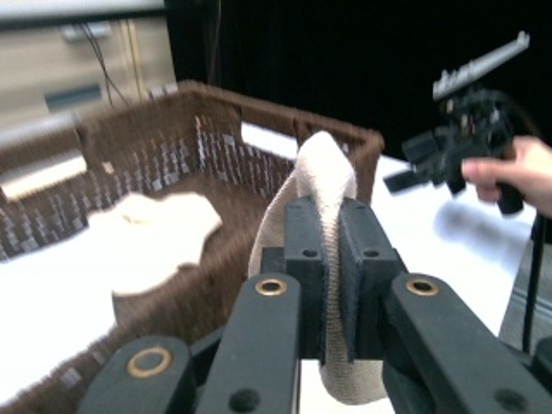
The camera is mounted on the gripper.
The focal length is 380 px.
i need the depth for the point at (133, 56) About 1624 millimetres.
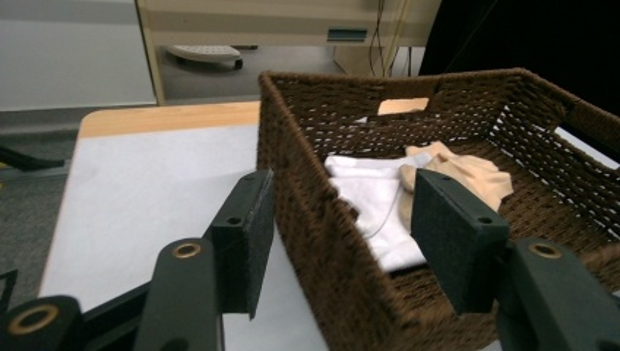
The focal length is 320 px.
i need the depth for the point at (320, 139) About 388 millimetres.
